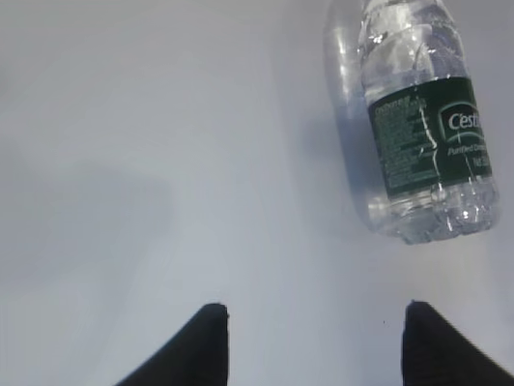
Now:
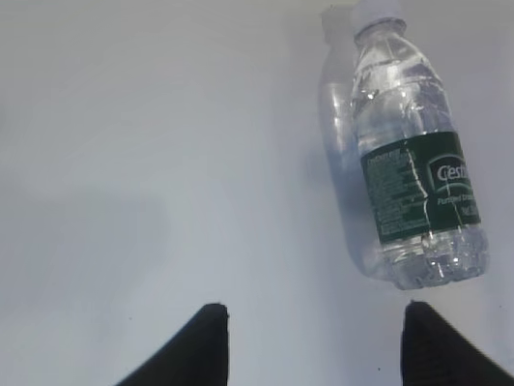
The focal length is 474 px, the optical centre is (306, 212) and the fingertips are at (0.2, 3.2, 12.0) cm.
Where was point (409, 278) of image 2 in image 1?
[416, 232]
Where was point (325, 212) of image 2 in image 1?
[330, 165]
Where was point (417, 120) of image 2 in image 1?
[429, 65]
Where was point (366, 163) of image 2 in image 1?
[374, 113]
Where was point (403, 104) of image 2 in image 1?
[414, 48]
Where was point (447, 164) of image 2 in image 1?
[459, 112]
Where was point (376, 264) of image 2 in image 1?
[382, 219]
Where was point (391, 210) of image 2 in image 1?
[399, 161]
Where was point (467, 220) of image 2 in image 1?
[478, 171]
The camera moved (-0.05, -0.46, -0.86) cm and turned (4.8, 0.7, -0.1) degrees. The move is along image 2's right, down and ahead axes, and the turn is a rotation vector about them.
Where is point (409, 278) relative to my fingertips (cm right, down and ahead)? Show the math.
Match in image 1: (416, 232)
Lens distortion: small
With the camera's turn undone = (416, 232) rotated by (-4.8, -0.7, 0.1) degrees = (411, 272)
Disparity in y = 272 - 278 = -6 px, too small to triangulate
Estimated depth ~ 26.8 cm
Right of the camera = (x - centre x) * depth / focal length = (409 - 306) * 26.8 / 474 = 5.8 cm
Down from the camera = (y - centre y) * depth / focal length = (278 - 212) * 26.8 / 474 = 3.7 cm
From the fingertips = (right, down, depth) - fingertips = (5.8, 3.7, 26.8) - (0.2, 3.2, 12.0) = (5.6, 0.5, 14.8) cm
Between the fingers? no
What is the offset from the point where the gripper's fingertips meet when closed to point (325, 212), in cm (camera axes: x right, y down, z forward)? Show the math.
Match in image 1: (330, 165)
Lens distortion: small
With the camera's turn undone = (330, 165) rotated by (-4.8, -0.7, 0.1) degrees = (324, 205)
Disparity in y = 205 - 212 = -7 px, too small to triangulate
Estimated depth ~ 31.3 cm
Right of the camera = (x - centre x) * depth / focal length = (325 - 306) * 31.3 / 474 = 1.3 cm
Down from the camera = (y - centre y) * depth / focal length = (212 - 212) * 31.3 / 474 = 0.0 cm
From the fingertips = (right, down, depth) - fingertips = (1.3, 0.0, 31.3) - (0.2, 3.2, 12.0) = (1.1, -3.2, 19.3) cm
Between the fingers? no
